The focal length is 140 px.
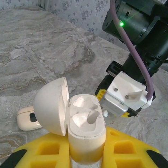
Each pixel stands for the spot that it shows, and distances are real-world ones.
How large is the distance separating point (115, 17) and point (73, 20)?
0.613 meters

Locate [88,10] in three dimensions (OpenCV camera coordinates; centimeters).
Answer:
(2.1, -35.5, 65.9)

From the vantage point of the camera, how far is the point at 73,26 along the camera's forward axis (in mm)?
621

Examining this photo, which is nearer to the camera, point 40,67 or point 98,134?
point 98,134

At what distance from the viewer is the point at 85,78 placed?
1.310 feet

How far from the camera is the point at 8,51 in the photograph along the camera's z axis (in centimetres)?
37.9

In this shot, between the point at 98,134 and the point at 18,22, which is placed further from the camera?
the point at 18,22

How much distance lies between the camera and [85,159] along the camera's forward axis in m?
0.068

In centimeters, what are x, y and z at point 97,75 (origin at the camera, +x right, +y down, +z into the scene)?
(4.0, -2.5, 42.4)

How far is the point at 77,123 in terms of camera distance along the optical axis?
0.231 ft

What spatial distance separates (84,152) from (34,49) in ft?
1.349

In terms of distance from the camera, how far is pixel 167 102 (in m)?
0.440

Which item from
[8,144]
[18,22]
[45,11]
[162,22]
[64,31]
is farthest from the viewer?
[45,11]

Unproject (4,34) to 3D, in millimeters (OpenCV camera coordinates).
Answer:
(-254, -158, 427)

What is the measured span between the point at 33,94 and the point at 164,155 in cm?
32.4

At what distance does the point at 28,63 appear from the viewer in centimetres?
37.1

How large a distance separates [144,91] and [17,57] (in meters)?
0.335

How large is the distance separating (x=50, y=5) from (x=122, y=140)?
0.826 m

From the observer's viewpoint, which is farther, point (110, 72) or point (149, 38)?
point (110, 72)

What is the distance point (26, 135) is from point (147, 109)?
1.046ft

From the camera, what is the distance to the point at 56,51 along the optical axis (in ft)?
1.464

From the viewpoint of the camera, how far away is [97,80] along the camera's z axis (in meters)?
0.409

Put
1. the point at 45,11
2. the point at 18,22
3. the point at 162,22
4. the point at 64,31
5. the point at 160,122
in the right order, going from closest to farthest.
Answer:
1. the point at 162,22
2. the point at 160,122
3. the point at 18,22
4. the point at 64,31
5. the point at 45,11
